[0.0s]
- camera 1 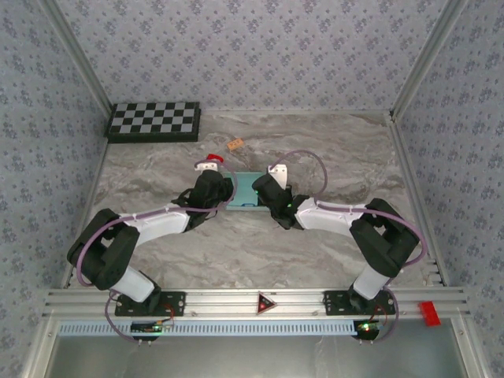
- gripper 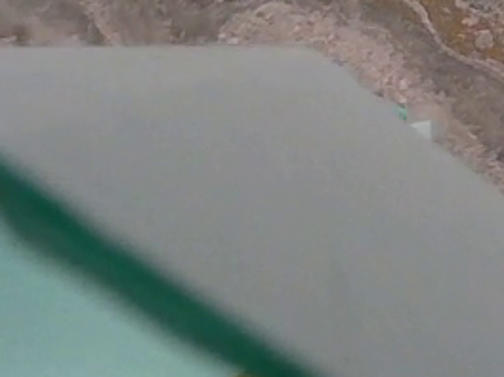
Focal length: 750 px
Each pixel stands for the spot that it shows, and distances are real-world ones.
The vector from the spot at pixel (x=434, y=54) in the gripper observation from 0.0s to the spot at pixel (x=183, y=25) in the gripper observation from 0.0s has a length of 7.2 cm.
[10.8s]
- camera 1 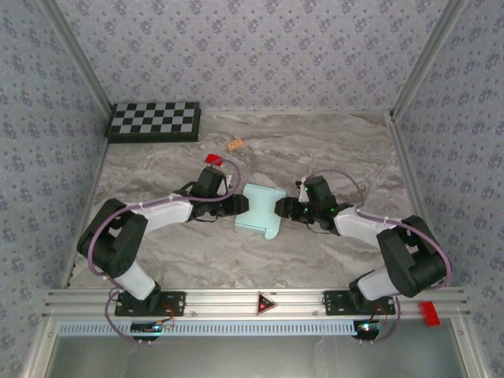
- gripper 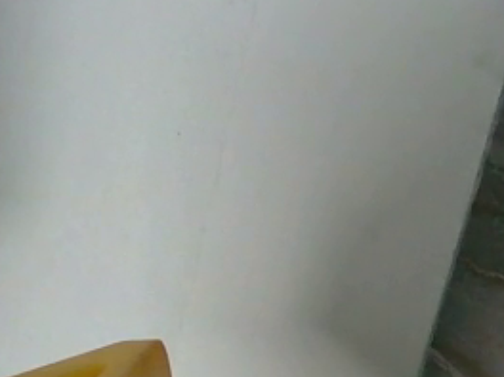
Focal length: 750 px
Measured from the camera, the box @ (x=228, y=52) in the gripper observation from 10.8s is 11.2 cm away.
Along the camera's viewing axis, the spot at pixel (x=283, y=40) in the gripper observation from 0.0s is 20.6 cm out.
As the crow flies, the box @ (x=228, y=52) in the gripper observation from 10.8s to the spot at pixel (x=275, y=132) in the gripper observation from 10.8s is 1.5 cm.
